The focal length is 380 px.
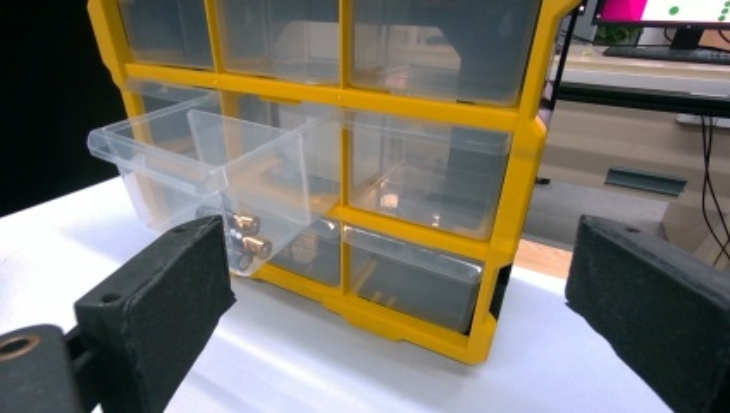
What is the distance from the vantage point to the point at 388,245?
29.9cm

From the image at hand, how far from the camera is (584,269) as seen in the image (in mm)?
90

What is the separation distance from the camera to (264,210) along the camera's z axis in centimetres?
23.6

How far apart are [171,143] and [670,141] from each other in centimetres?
140.2

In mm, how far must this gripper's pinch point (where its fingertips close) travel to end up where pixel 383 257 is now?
209

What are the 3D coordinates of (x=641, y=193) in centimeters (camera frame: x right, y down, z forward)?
(93.4, -4.2, 125.2)

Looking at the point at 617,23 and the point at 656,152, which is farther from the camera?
the point at 617,23

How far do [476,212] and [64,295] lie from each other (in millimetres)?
417

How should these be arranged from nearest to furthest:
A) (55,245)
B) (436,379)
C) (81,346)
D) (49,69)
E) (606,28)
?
1. (81,346)
2. (436,379)
3. (55,245)
4. (49,69)
5. (606,28)

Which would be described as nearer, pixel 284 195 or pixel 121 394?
pixel 121 394

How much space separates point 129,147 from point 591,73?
1.196m

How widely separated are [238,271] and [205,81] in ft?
0.583

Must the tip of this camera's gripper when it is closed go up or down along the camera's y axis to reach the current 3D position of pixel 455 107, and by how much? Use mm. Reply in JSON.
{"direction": "up", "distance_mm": 68}

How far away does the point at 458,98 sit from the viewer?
0.778 ft

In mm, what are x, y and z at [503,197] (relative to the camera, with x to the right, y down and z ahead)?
(90, -6, 241)

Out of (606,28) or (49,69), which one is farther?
(606,28)

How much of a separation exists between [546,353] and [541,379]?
0.030m

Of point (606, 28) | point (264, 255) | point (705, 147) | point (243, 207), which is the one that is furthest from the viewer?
point (606, 28)

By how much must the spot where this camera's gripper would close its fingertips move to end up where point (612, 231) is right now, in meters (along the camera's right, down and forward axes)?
(0.047, -0.001, -0.029)

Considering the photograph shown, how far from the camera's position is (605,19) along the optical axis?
1412 millimetres

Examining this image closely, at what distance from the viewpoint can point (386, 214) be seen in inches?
11.68

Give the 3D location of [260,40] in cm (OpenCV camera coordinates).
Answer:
(-8.0, -12.8, 28.7)

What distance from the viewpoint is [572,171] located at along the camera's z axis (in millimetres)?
1332

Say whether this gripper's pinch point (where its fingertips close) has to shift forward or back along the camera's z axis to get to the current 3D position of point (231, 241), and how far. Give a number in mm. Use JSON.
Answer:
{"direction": "forward", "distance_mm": 117}

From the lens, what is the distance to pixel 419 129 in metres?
0.252

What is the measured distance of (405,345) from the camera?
32.9cm

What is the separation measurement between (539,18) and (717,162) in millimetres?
1326
